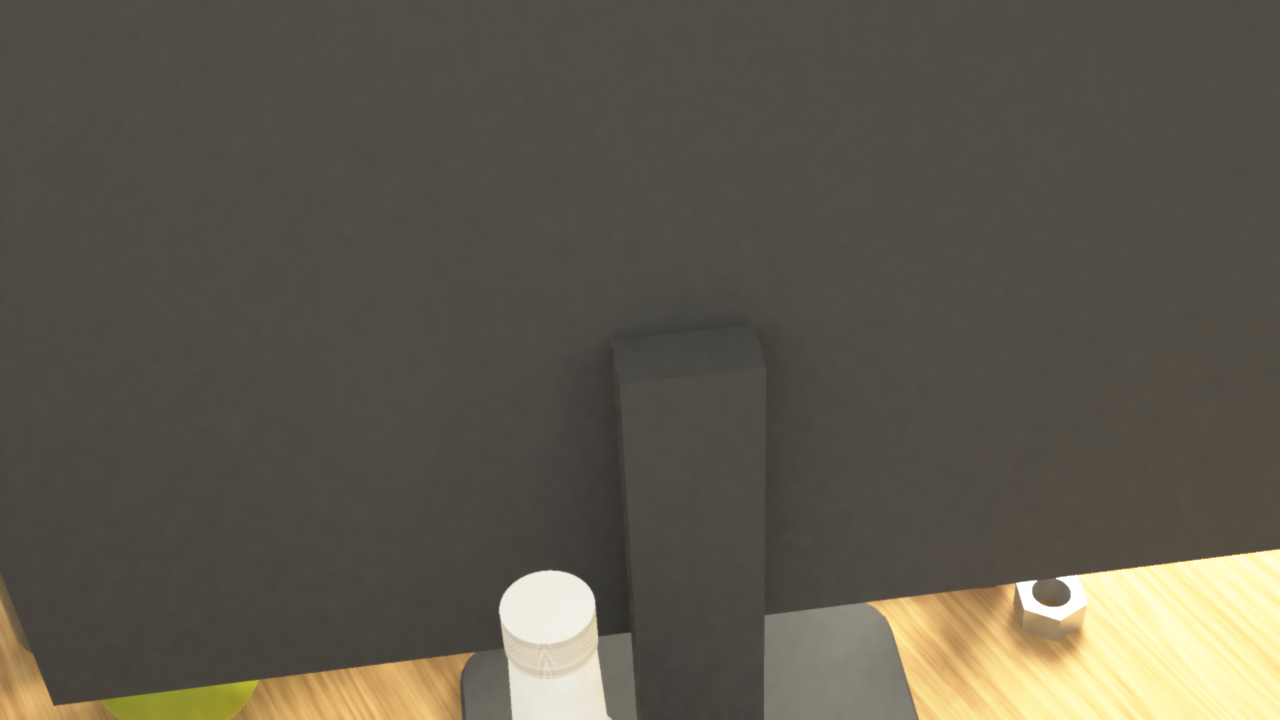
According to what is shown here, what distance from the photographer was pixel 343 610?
79.4cm

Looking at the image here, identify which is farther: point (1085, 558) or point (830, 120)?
point (1085, 558)

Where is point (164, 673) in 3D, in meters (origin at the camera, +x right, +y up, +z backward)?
(-0.205, -0.135, -0.805)

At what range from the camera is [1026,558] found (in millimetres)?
829

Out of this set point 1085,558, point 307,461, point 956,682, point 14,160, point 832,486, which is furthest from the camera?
point 956,682

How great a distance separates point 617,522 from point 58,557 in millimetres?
226

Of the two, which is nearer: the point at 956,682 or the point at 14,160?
the point at 14,160

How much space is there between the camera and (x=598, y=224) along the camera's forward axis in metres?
0.676

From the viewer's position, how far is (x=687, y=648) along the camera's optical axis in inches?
31.43

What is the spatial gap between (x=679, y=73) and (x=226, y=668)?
34.5 centimetres

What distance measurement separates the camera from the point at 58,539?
2.443 feet

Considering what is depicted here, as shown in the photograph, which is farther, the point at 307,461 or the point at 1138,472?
the point at 1138,472

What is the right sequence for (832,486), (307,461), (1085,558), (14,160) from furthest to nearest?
(1085,558) → (832,486) → (307,461) → (14,160)

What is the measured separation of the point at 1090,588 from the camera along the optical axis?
38.40 inches

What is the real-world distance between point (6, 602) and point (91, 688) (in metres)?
0.168

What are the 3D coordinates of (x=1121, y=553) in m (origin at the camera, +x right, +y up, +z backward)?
(0.215, -0.086, -0.836)

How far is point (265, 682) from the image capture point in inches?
37.44

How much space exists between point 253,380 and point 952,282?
0.878 ft

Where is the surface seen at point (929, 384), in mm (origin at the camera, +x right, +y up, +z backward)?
(116, -10, -751)

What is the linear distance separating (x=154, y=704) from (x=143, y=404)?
9.16 inches

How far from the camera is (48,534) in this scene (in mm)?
742

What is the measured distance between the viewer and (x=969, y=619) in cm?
96.3

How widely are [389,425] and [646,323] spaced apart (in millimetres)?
109
